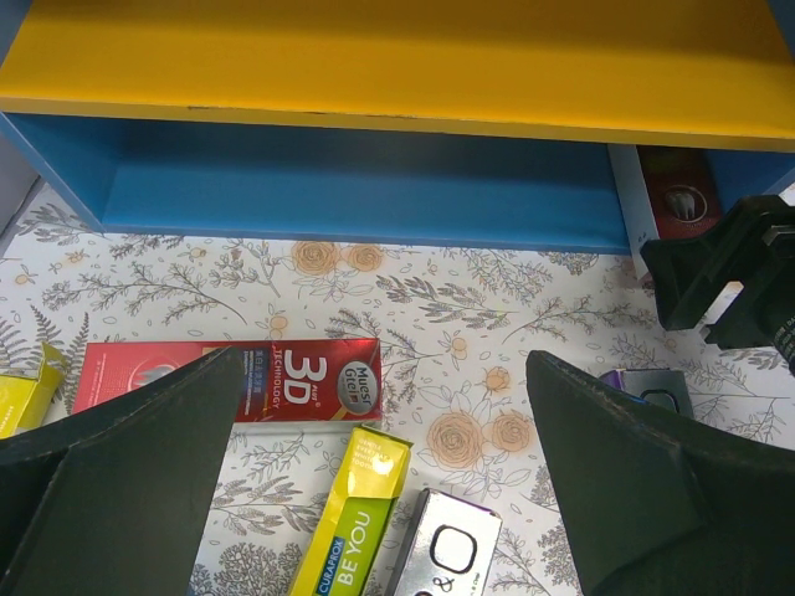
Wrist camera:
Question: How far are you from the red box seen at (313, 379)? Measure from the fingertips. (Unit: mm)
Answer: Around 177 millimetres

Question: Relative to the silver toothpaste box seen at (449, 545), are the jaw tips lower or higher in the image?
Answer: Higher

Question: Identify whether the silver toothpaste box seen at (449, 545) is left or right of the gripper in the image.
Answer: Right

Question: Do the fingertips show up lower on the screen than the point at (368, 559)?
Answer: No

